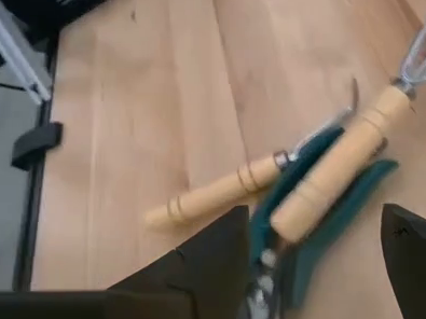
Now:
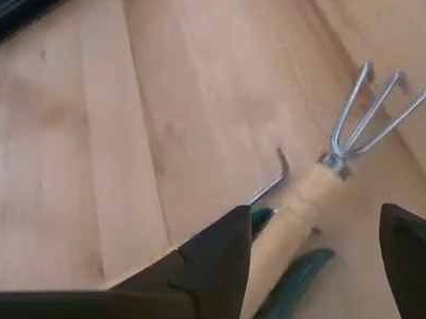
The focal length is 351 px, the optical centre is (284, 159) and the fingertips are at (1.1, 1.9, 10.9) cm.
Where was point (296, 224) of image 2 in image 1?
[372, 132]
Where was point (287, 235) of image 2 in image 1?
[363, 140]
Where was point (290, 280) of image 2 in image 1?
[361, 182]
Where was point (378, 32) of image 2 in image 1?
out of view
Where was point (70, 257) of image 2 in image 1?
[160, 174]
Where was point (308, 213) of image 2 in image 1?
[382, 124]
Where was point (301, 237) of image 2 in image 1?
[374, 145]
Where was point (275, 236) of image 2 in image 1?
[352, 141]
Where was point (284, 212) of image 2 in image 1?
[361, 121]
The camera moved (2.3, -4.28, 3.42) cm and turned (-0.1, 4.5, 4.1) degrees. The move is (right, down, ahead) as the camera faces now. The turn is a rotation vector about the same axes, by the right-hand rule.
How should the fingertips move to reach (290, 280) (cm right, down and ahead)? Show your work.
In image 1: (361, 182)
Lens distortion: small
Corrected for the turn = (361, 182) rotated by (0.1, -4.5, -4.1) degrees = (334, 177)
Shift in y = 177 - 280 = -103 px
Pixels from centre = 177 - 159 = 18 px
Depth = (focal length * move down - pixels from centre * move ahead) / shift = (351 * (-4.28) - 18 * 3.42) / (-103) = (-1502.28 - 61.56) / (-103) = -1563.84 / (-103) = 15.2 cm
Right of the camera = (x - centre x) * depth / focal length = (290 - 284) * 15.2 / 351 = 0.3 cm
Down from the camera = (y - centre y) * depth / focal length = (280 - 159) * 15.2 / 351 = 5.2 cm
Offset = (right, down, depth) - fingertips = (0.3, 5.2, 15.2) - (1.1, 1.9, 10.9) = (-0.8, 3.3, 4.3) cm
Between the fingers? no
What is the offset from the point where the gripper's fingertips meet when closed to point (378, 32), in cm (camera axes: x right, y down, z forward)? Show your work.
In image 1: out of view, so can't triangulate
Depth by eye: about 20.1 cm
Right of the camera = (x - centre x) * depth / focal length = (378 - 284) * 20.1 / 351 = 5.4 cm
Down from the camera = (y - centre y) * depth / focal length = (32 - 159) * 20.1 / 351 = -7.3 cm
Offset = (right, down, depth) - fingertips = (5.4, -7.3, 20.1) - (1.1, 1.9, 10.9) = (4.3, -9.2, 9.2) cm
Between the fingers? no
